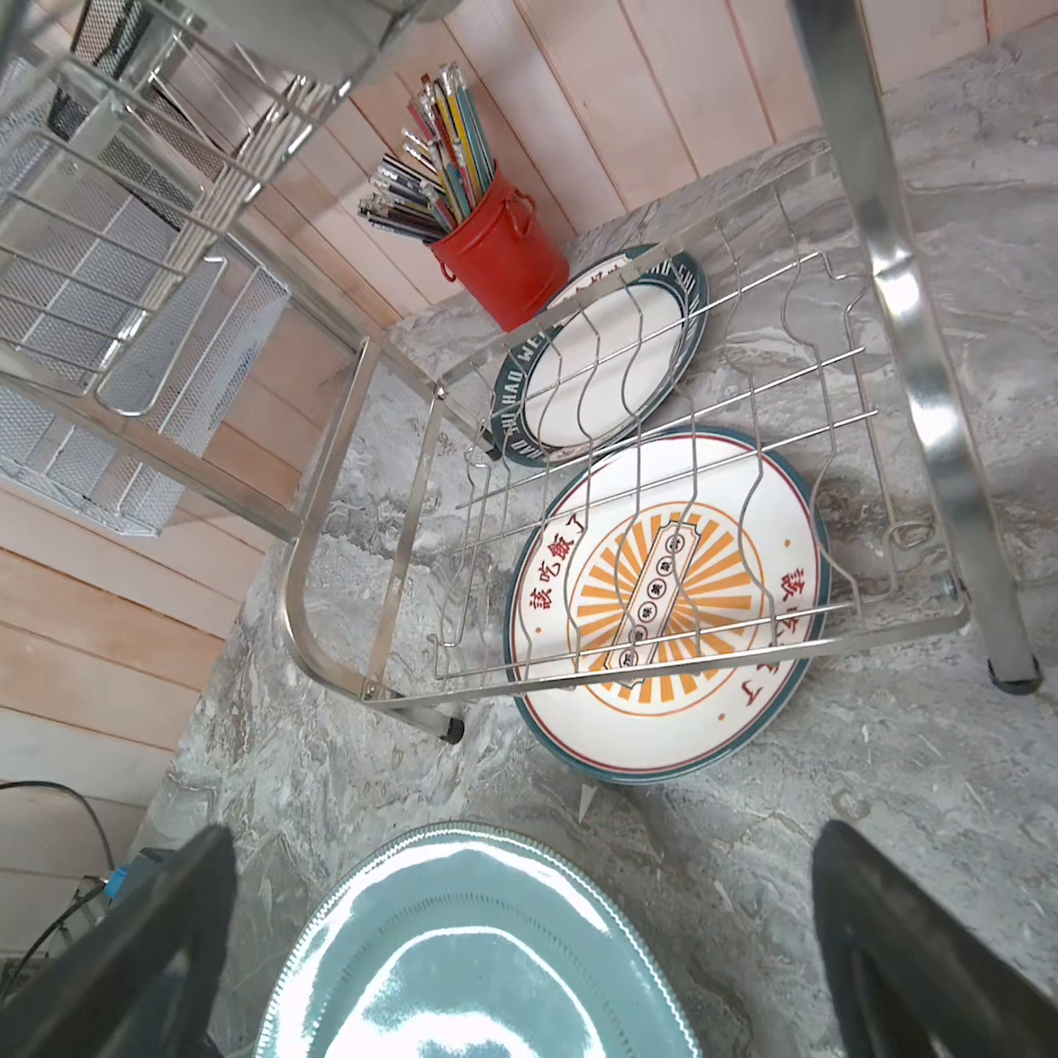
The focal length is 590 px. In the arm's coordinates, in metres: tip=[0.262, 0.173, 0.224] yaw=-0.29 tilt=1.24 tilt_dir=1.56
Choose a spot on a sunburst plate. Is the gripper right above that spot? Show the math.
Sunburst plate: pixel (669, 605)
Spot straight below the gripper: (866, 949)
Offset right in the picture: about -0.051 m
Offset up in the picture: about 0.156 m
Picture right, in the arm's axes = (cos(yaw), sin(yaw)) = (cos(-0.29), sin(-0.29)) = (0.958, -0.286)
Picture up, in the arm's axes = (-sin(yaw), cos(yaw)) = (0.286, 0.958)
Move = offset right * picture right + offset up * picture up = -0.051 * (0.958, -0.286) + 0.156 * (0.286, 0.958) = (-0.004, 0.164) m
Target = tip + move = (0.262, 0.173) + (-0.004, 0.164) = (0.258, 0.337) m
Length of the move = sqrt((-0.004)^2 + 0.164^2) = 0.164 m
Lined up (within 0.02 m)? 0.164 >= 0.02, so no
